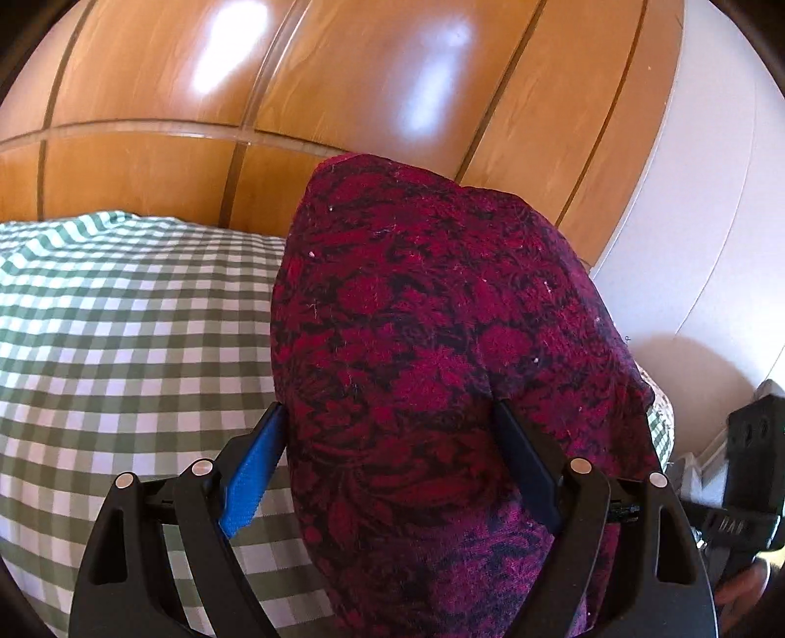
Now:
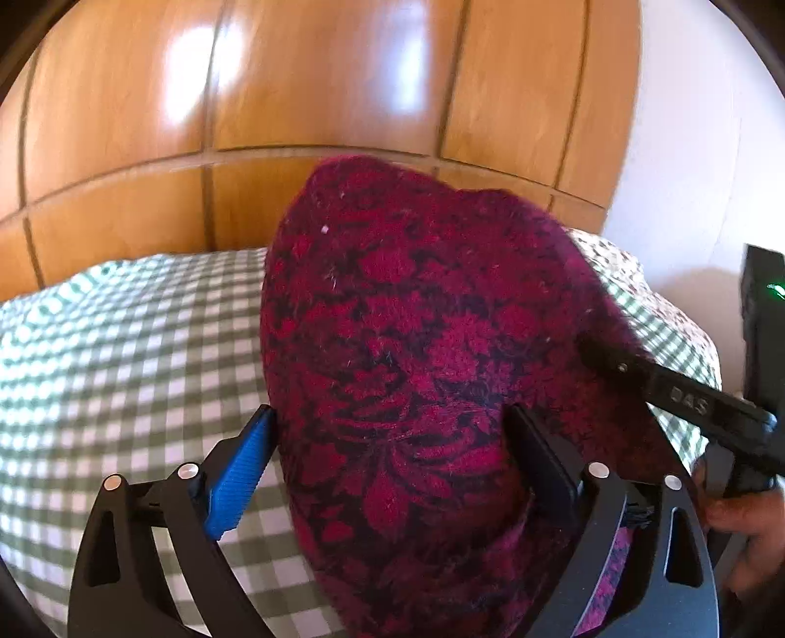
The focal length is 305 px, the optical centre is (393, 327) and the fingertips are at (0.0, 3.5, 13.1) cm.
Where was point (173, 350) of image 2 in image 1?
[190, 317]
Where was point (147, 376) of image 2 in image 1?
[159, 338]
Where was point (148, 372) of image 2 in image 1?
[160, 334]
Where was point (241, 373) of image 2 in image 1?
[262, 355]
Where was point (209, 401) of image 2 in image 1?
[228, 376]
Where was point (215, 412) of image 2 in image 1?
[235, 387]
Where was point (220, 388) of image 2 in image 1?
[240, 366]
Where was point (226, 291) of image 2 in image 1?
[246, 270]
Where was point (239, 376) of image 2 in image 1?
[260, 357]
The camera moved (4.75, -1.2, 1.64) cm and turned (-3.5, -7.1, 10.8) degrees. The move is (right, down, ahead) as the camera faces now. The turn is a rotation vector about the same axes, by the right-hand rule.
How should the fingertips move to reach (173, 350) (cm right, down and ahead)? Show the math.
In image 1: (190, 317)
Lens distortion: too large to triangulate
Estimated depth ≈ 20.7 cm
Right of the camera ≈ -18.4 cm
Down from the camera ≈ 1.9 cm
From the fingertips = (right, down, depth) − fingertips = (-18.4, 1.9, 20.7) − (0.0, 3.5, 13.1) = (-18.4, -1.6, 7.6) cm
Would the fingertips close on that exact spot? no
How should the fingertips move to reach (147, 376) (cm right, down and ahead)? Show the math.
In image 1: (159, 338)
Lens distortion: too large to triangulate
Estimated depth ≈ 18.0 cm
Right of the camera ≈ -19.3 cm
Down from the camera ≈ 3.8 cm
From the fingertips = (right, down, depth) − fingertips = (-19.3, 3.8, 18.0) − (0.0, 3.5, 13.1) = (-19.3, 0.3, 4.9) cm
Would the fingertips close on that exact spot? no
